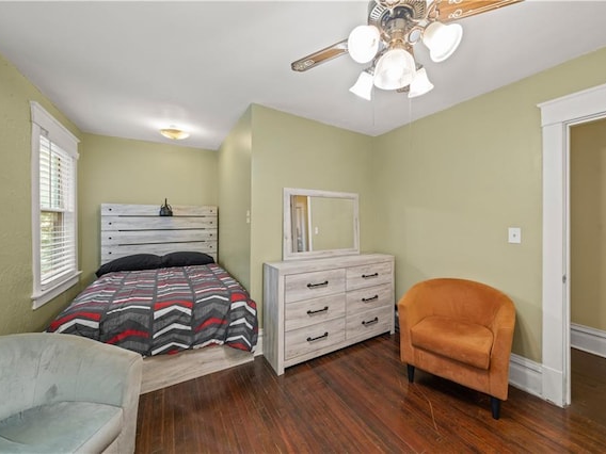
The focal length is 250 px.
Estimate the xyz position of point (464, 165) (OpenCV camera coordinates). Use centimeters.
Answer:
(153, -58, 233)

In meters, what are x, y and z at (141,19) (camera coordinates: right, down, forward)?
(-0.92, -1.19, 1.51)

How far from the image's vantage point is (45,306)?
2354 millimetres

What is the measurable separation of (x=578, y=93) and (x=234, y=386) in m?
3.30

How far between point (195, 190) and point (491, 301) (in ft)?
13.6

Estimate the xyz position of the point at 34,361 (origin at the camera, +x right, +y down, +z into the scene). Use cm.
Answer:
(-137, 69, 138)

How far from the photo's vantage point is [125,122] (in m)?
3.16

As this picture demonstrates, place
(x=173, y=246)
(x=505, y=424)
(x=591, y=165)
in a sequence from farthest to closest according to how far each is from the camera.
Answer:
(x=173, y=246) → (x=591, y=165) → (x=505, y=424)

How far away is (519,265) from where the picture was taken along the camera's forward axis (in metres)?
1.96

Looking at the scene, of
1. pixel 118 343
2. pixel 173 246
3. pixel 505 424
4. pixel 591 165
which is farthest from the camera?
pixel 173 246

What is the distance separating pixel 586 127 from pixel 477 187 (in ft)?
4.81

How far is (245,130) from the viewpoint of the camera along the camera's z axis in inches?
107

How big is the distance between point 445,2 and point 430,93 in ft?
4.59

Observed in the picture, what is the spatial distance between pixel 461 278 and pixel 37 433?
9.58 ft

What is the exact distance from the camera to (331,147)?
301cm

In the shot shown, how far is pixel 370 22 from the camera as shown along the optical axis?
43.9 inches

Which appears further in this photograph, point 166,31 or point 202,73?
point 202,73

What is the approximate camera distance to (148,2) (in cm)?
139

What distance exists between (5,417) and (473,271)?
3.14 m

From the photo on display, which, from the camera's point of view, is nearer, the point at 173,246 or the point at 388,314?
the point at 388,314

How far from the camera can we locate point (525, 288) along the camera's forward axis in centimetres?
192

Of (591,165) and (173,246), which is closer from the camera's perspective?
(591,165)

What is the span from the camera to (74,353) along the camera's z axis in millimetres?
1433
